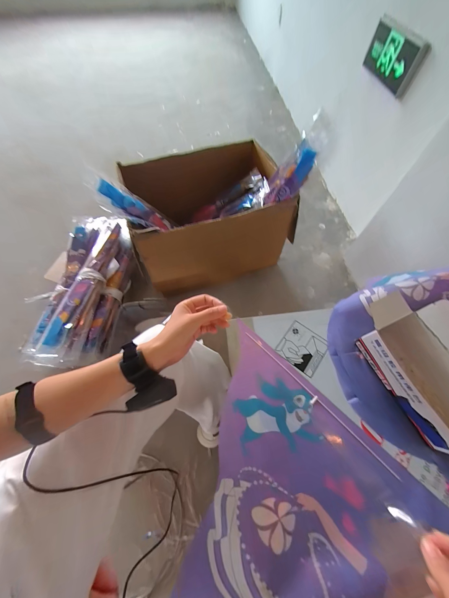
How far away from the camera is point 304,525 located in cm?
35.7

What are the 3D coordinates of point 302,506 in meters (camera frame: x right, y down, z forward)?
(0.127, 0.338, 0.366)

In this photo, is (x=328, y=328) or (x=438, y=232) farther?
(x=438, y=232)

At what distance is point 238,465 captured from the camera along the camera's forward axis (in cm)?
39.2

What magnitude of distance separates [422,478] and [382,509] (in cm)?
9.4

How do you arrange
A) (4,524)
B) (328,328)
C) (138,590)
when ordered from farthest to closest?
(138,590)
(328,328)
(4,524)

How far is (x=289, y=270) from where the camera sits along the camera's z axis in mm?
1115

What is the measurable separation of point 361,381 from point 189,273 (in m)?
0.684

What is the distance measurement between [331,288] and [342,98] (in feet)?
3.624

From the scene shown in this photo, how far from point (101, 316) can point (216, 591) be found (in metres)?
0.790

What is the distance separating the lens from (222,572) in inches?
13.18

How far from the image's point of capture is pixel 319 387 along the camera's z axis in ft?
1.490

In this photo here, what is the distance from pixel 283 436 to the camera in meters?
0.411

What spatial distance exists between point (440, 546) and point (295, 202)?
0.847m

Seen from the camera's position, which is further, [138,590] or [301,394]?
[138,590]

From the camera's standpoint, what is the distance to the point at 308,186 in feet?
4.468

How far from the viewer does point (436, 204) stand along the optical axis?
0.869 meters

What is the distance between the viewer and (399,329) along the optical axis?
45.1 cm

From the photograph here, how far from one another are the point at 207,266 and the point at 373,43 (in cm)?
127.5

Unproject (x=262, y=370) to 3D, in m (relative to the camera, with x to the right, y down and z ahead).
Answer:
(0.080, 0.149, 0.468)

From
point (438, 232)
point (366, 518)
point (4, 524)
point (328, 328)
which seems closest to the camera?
point (4, 524)

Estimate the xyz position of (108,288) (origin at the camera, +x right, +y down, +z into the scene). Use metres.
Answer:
(-0.488, -0.046, 0.929)

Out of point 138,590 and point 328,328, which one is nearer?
point 328,328
